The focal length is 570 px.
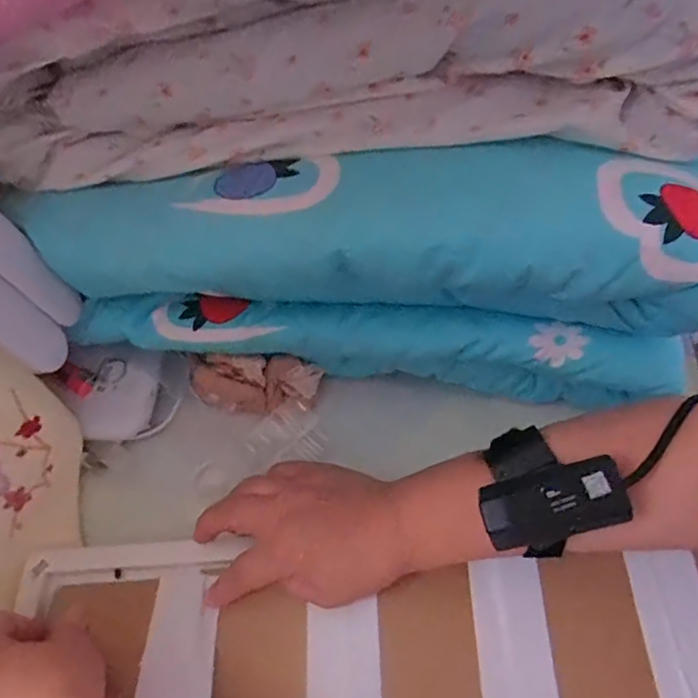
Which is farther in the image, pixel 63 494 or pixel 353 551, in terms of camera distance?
pixel 63 494

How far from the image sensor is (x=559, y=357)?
14.90 inches

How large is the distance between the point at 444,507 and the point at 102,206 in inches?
11.60

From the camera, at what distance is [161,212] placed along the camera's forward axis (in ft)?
1.244

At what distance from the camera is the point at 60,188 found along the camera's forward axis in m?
0.381

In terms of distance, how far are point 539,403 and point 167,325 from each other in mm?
284

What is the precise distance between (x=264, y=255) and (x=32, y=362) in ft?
0.551

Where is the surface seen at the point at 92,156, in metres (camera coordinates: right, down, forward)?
(-0.167, -0.126, 0.374)

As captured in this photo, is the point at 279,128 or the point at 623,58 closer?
the point at 623,58

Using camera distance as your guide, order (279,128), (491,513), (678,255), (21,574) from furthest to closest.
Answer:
(21,574)
(279,128)
(678,255)
(491,513)

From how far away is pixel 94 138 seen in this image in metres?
0.370

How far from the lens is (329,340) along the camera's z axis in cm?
41.7

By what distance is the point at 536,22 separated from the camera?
0.285 meters

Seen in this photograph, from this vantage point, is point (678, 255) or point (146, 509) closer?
point (678, 255)

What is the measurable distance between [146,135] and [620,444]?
33.5cm

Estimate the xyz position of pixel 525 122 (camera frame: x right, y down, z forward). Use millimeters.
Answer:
(98, -126, 315)

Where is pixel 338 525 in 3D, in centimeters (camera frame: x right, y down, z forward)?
(-0.7, 11.0, 35.0)

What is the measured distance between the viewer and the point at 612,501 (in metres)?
0.269

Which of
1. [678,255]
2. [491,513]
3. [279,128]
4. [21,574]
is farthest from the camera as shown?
[21,574]

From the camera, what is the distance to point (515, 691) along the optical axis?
0.335 m

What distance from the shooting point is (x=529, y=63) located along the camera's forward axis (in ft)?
0.987

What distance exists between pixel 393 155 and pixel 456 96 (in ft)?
0.155

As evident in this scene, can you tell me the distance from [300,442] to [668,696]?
0.931 ft
